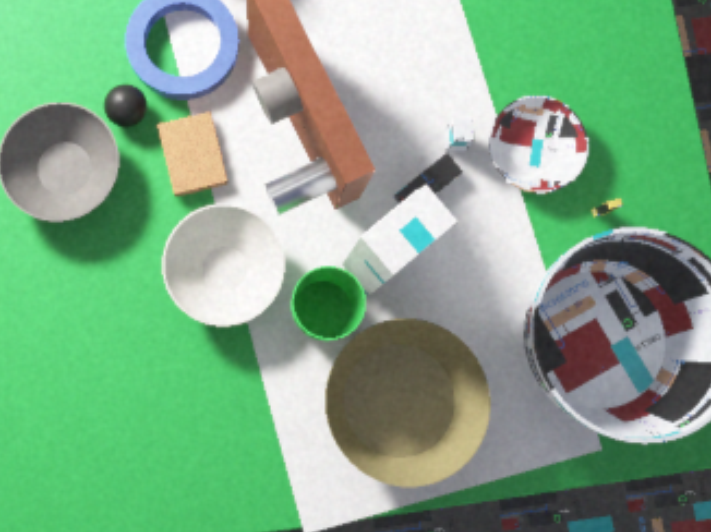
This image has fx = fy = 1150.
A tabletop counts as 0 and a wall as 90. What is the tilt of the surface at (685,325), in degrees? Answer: ~77 deg
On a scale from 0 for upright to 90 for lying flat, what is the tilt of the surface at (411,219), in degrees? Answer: ~90 deg
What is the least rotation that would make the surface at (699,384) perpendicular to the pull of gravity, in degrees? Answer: ~80 deg
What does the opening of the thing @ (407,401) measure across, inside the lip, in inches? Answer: ~6 in
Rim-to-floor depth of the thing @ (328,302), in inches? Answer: ~4 in
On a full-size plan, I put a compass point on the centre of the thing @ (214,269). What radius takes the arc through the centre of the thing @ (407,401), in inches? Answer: ~8 in
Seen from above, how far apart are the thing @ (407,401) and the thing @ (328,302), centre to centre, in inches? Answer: ~4 in
